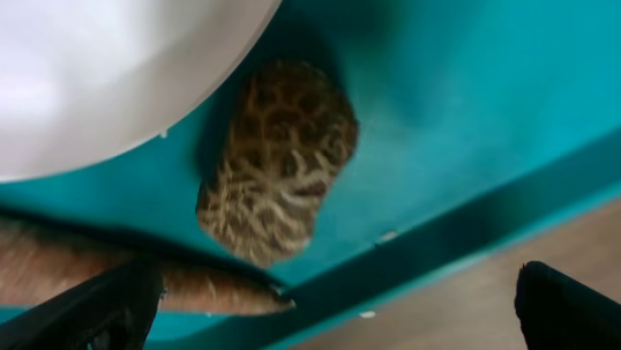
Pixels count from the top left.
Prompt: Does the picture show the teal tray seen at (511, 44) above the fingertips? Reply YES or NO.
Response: YES.

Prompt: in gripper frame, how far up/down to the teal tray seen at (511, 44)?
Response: The up/down offset of the teal tray seen at (511, 44) from the tool axis, in gripper coordinates, is 1.9 inches up.

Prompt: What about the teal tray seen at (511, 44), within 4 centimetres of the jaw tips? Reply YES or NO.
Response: NO

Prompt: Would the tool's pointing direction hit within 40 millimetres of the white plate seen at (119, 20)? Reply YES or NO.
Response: NO

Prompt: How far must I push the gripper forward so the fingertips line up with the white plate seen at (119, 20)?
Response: The white plate seen at (119, 20) is 1.2 inches ahead.

